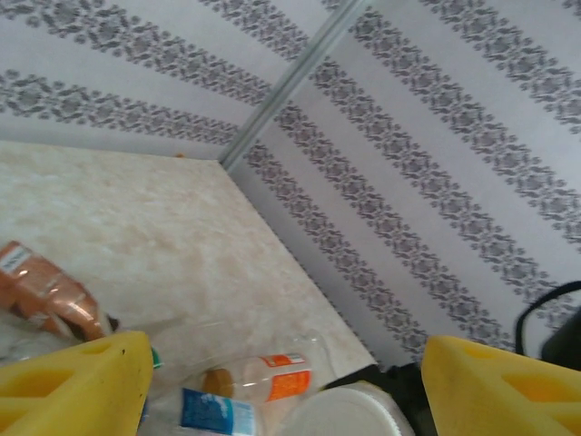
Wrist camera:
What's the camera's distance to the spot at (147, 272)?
I'd estimate 517 millimetres.

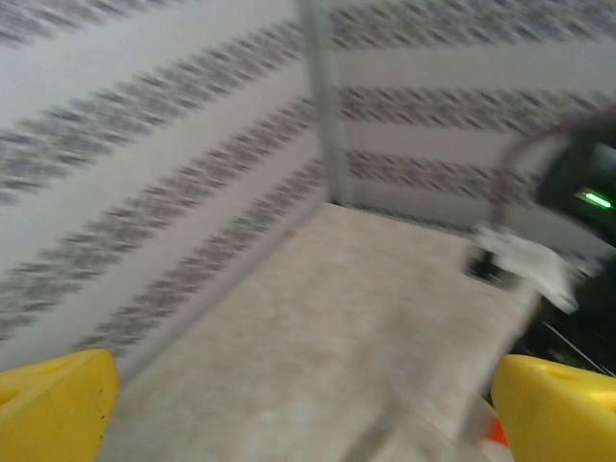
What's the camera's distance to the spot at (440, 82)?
I'd estimate 613 millimetres.

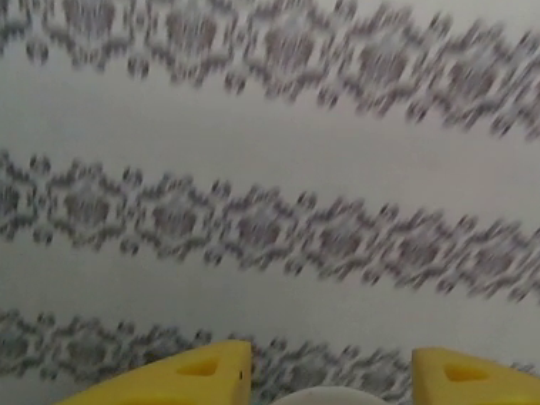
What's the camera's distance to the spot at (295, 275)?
I'd estimate 428 millimetres.

